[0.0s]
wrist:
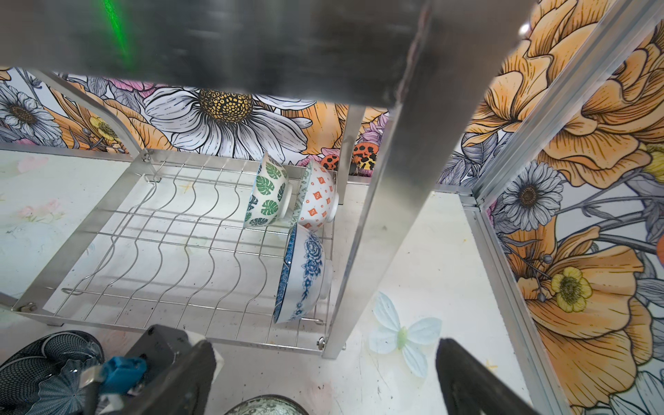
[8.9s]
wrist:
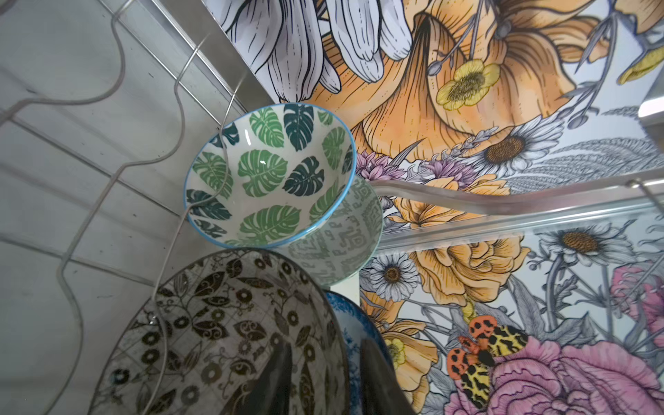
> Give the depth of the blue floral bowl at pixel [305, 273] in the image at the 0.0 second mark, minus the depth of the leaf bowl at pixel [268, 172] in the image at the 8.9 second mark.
0.035 metres
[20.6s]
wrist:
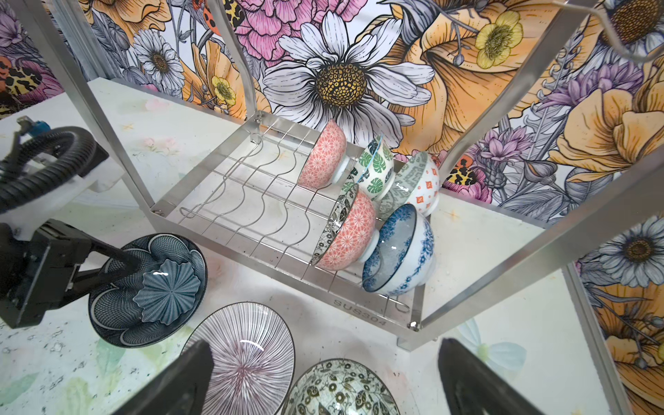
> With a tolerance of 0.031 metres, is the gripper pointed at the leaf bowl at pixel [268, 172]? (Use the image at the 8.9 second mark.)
no
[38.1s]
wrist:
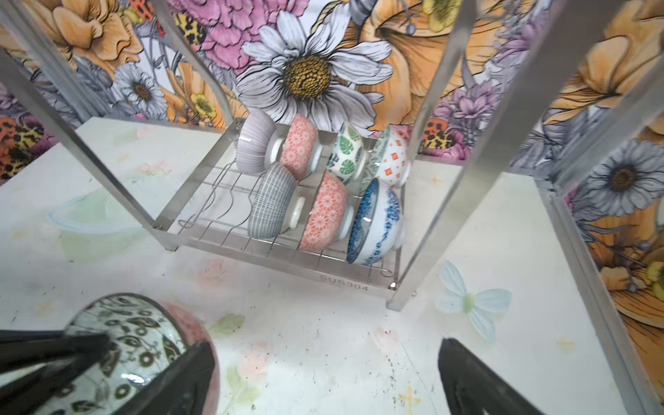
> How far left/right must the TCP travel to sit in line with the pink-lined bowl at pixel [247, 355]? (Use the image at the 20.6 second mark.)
left by 0.089 metres
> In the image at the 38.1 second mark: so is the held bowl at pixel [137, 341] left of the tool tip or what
yes
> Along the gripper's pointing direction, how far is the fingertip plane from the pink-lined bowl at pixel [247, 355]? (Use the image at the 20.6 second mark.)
0.116 metres
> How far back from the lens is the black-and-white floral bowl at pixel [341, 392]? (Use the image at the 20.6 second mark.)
0.236 metres
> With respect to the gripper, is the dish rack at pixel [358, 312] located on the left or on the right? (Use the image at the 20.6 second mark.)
right
